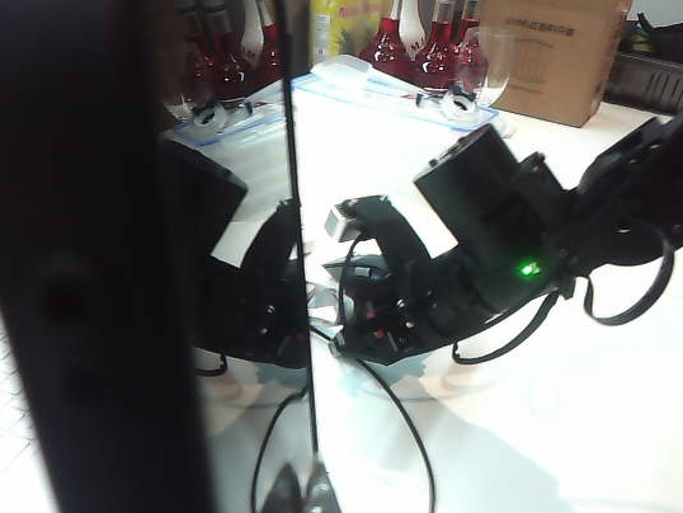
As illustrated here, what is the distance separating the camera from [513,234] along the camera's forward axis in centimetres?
34.7

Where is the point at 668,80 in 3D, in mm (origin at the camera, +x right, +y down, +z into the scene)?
(693, -373, 1233)

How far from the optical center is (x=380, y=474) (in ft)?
1.294

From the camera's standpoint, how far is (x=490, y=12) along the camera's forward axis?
1116mm

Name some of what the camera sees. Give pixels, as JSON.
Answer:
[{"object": "phone", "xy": [85, 269]}]

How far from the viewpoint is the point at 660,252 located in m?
0.313

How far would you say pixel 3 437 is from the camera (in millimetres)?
382

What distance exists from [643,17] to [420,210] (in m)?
0.973

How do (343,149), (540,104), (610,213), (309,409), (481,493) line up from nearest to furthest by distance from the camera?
(610,213)
(481,493)
(309,409)
(343,149)
(540,104)

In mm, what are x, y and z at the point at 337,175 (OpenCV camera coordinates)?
(-6, -115, 816)

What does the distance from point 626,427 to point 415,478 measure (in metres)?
0.182

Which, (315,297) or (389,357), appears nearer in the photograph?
(389,357)

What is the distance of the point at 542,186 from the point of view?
34.2 centimetres

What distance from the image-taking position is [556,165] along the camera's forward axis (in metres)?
0.941

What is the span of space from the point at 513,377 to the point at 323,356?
16.3 cm

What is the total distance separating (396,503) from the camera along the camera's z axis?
14.82 inches

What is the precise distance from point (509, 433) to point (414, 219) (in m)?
0.352

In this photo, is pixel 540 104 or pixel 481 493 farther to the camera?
pixel 540 104
